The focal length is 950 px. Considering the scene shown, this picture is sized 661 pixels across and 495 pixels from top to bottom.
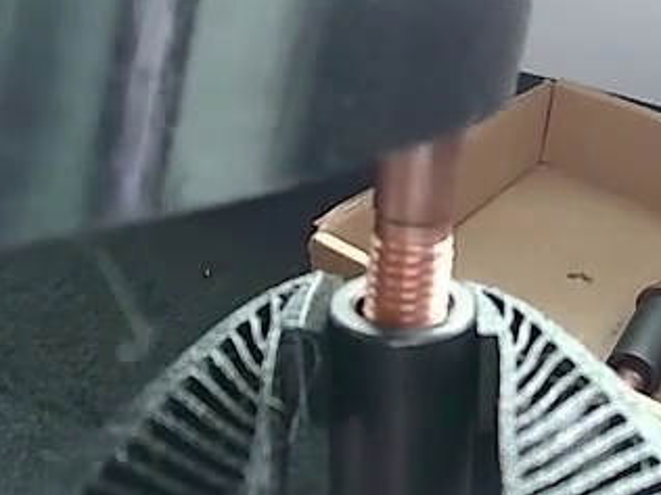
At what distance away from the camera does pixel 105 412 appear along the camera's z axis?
31.6 centimetres

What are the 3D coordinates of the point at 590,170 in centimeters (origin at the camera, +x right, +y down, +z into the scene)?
(11.5, -3.4, 41.0)

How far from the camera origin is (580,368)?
110mm

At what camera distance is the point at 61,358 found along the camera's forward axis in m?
0.337

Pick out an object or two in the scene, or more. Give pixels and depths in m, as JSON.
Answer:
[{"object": "sleeve", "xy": [402, 431], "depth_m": 0.121}]

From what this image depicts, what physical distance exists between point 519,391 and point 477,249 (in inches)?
10.65

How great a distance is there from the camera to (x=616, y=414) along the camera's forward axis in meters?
0.102

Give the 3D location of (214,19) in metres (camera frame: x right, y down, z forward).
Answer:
(-0.008, -0.016, 0.065)

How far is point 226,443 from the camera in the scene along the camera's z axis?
0.102 meters

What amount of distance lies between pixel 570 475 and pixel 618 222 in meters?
0.312

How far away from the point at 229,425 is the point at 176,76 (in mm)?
51

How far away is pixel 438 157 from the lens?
11.0 cm

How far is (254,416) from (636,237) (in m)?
0.306

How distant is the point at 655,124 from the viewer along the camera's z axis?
38.0cm

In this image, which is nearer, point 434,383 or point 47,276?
point 434,383

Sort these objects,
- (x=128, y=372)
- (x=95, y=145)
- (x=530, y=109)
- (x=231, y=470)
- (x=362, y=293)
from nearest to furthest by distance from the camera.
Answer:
(x=95, y=145)
(x=231, y=470)
(x=362, y=293)
(x=128, y=372)
(x=530, y=109)

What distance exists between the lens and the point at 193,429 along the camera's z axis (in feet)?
0.337

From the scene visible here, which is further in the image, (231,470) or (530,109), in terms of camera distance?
(530,109)
